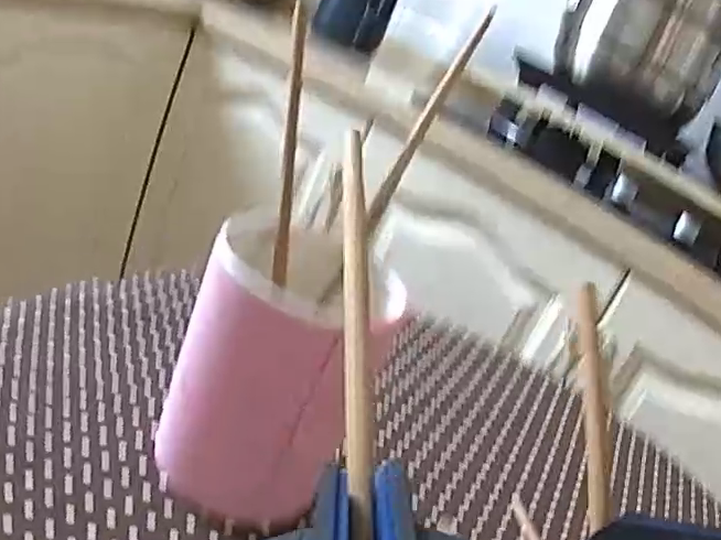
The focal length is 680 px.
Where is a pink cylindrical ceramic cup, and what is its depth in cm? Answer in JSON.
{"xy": [247, 439], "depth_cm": 26.9}
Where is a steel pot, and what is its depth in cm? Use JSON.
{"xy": [645, 25], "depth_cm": 86.6}
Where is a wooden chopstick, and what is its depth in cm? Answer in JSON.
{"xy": [357, 299], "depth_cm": 14.7}
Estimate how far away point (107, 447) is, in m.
0.279
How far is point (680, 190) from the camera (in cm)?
82.4
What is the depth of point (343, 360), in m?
0.255
